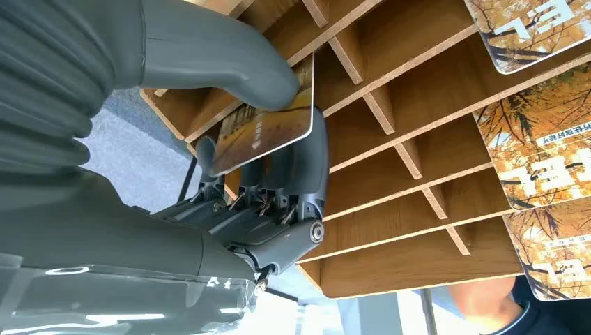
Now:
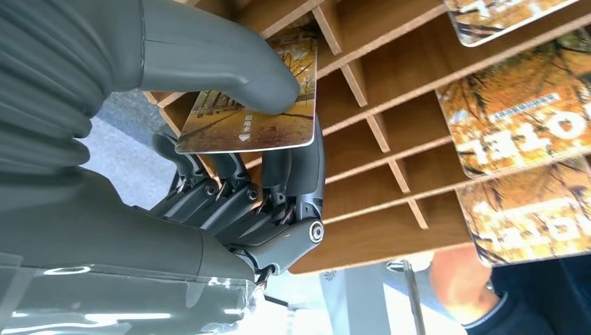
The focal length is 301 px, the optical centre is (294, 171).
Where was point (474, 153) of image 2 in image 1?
[520, 183]
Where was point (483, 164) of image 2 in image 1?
[531, 195]
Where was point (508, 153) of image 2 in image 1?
[562, 183]
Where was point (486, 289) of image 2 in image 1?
[508, 300]
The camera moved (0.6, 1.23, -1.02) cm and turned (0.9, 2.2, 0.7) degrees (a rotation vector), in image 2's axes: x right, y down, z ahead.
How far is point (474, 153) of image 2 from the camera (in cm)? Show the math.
In image 1: (520, 183)
Lens distortion: small
Without the rotation = (520, 183) rotated by (-0.9, -2.2, -0.7) degrees = (503, 185)
Disparity in y = 185 - 153 = 32 px
Pixels from centre = 185 - 171 = 14 px
Depth = (focal length · move down - pixels from centre · move ahead) / disparity = (301 · 1.23 - 14 · (-1.02)) / 32 = (370.23 - (-14.28)) / 32 = 384.51 / 32 = 12.0 cm
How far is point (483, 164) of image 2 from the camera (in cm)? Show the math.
In image 1: (531, 195)
Lens distortion: small
Without the rotation = (531, 195) rotated by (-0.9, -2.2, -0.7) degrees = (513, 196)
Disparity in y = 196 - 164 = 32 px
Pixels from centre = 196 - 171 = 25 px
Depth = (focal length · move down - pixels from centre · move ahead) / disparity = (301 · 1.23 - 25 · (-1.02)) / 32 = (370.23 - (-25.5)) / 32 = 395.73 / 32 = 12.4 cm
